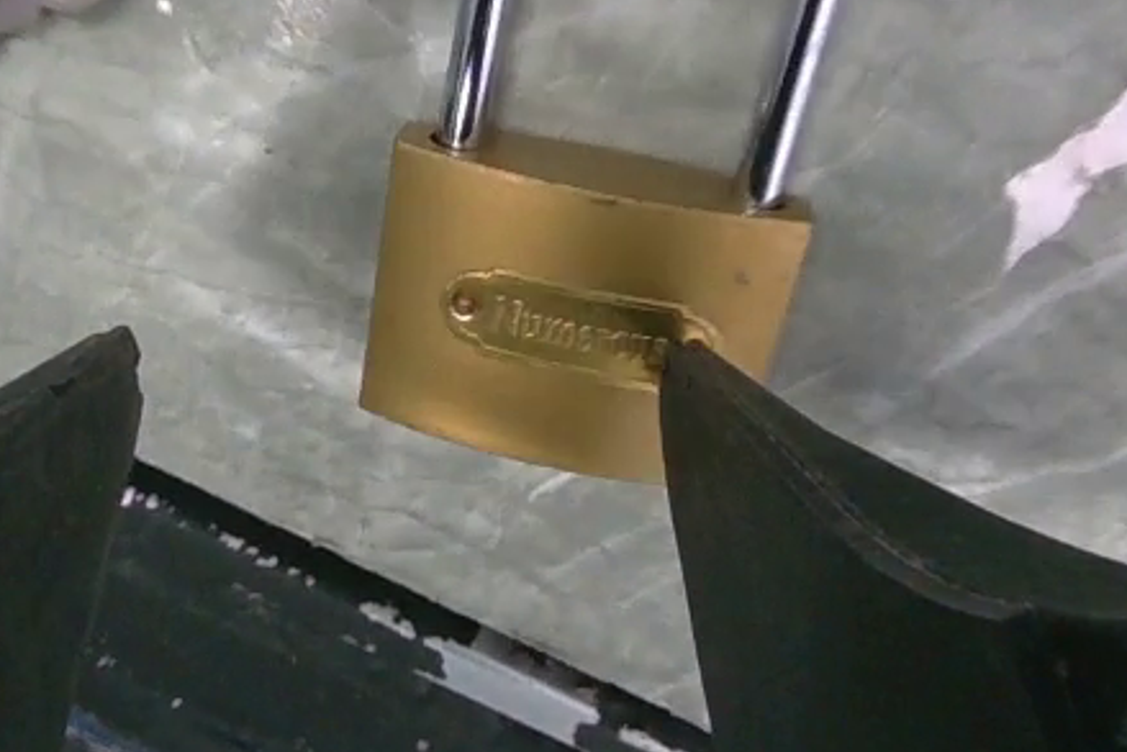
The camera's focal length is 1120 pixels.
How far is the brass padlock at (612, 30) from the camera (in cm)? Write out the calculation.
True span ≈ 4.7 cm
Endpoints: (463, 2), (814, 68)
Span in pixels = √((814 - 463)² + (68 - 2)²) = 357 px
Distance = focal length · true span / span in pixels = 1120 · 4.7 / 357 = 14.7 cm
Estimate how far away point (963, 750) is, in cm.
6.1
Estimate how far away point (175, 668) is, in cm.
21.7
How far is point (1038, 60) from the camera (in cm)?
14.4
